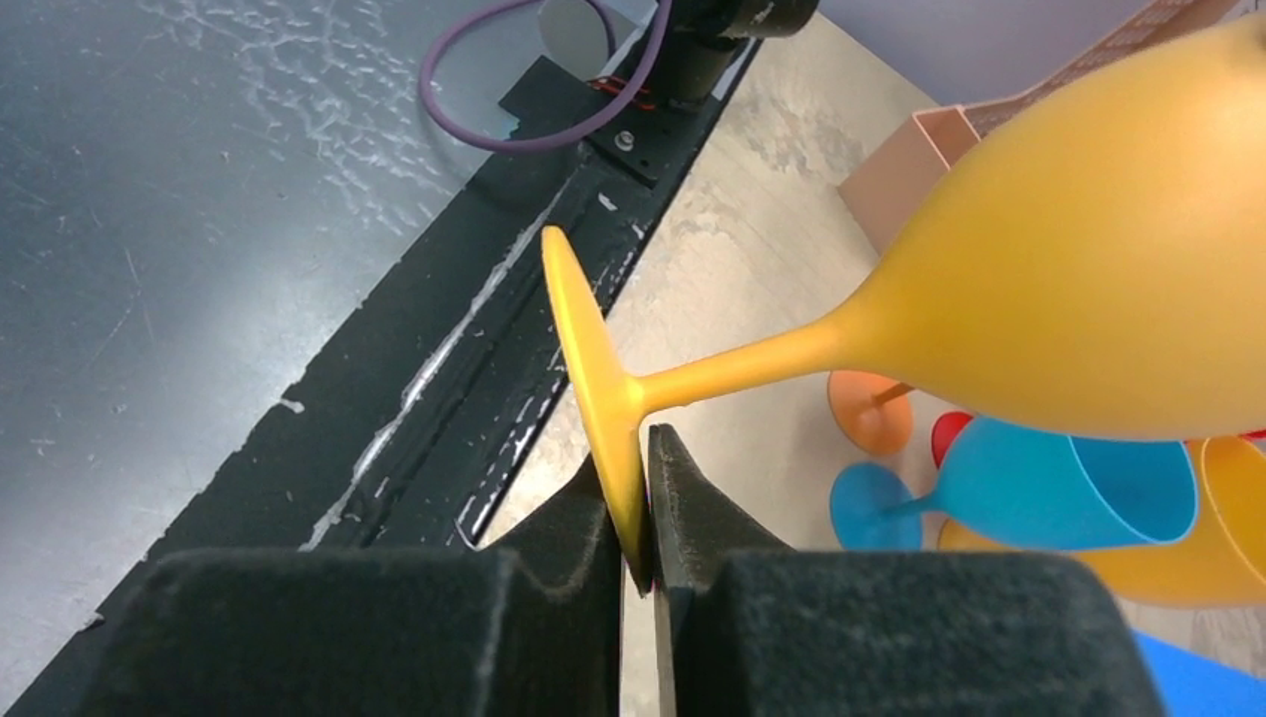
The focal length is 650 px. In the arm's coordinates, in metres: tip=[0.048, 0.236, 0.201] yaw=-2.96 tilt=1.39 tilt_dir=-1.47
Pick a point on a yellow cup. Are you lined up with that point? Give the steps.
Yellow cup: at (1202, 571)
Spot straight below the gripper: (638, 435)
Gap right in the image: about 0.306 m
Gap up in the image: about -0.002 m
Image right, in the arm's axes = (cos(yaw), sin(yaw)) = (cos(-2.96), sin(-2.96)) = (-0.984, -0.181)
Image up, in the arm's axes = (-sin(yaw), cos(yaw)) = (0.181, -0.984)
Move = gap right * image right + gap up * image up = 0.306 * (-0.984, -0.181) + (-0.002) * (0.181, -0.984) = (-0.301, -0.053) m
Target = tip + move = (0.048, 0.236) + (-0.301, -0.053) = (-0.253, 0.183) m
Length of the move = sqrt((-0.301)^2 + (-0.053)^2) = 0.306 m
Lined up (within 0.02 m)? 0.306 >= 0.02, so no
